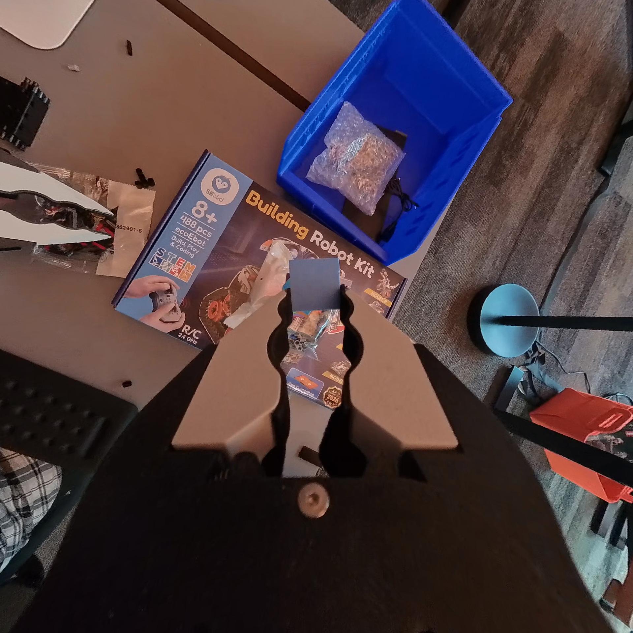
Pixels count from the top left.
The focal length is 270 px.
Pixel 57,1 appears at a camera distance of 0.334 metres.
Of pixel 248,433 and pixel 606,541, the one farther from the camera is pixel 606,541.
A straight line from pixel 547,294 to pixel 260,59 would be 1.750 metres long.
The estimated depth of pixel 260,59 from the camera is 0.399 metres.
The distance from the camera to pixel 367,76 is 0.436 metres.
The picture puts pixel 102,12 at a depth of 0.349 metres.
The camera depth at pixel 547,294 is 1.467 metres.
